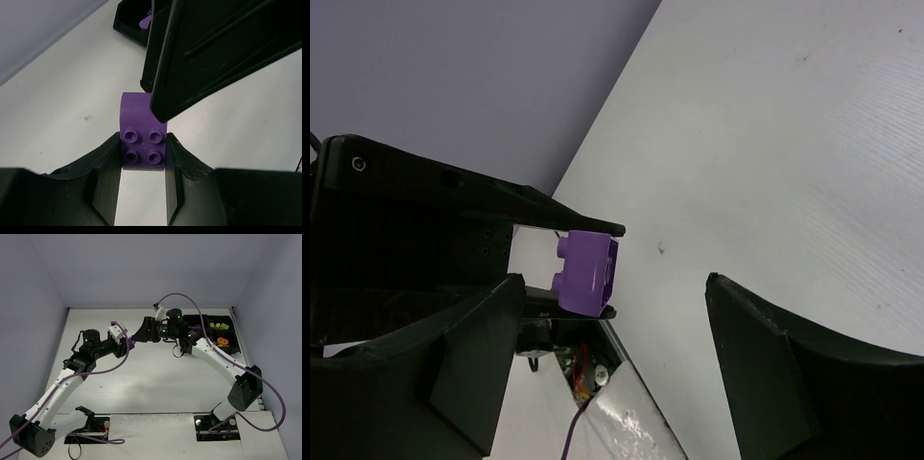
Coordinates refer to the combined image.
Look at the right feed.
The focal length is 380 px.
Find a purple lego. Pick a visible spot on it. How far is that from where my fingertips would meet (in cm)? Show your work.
Where the fingertips would meet: pixel (613, 281), depth ≈ 14.9 cm
Purple lego: pixel (588, 271), depth ≈ 14.8 cm
Ahead = object depth − fingertip depth = 14.8 − 14.9 = -0.1 cm
Right of the fingertips ≈ -1.0 cm
Down from the fingertips ≈ -0.4 cm
Total distance = √(ahead² + right² + down²) = √((-0.1)² + (-1.0)² + (-0.4)²) = 1.1 cm
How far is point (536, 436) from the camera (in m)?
0.635
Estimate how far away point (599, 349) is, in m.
0.550
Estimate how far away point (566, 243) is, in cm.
16.0
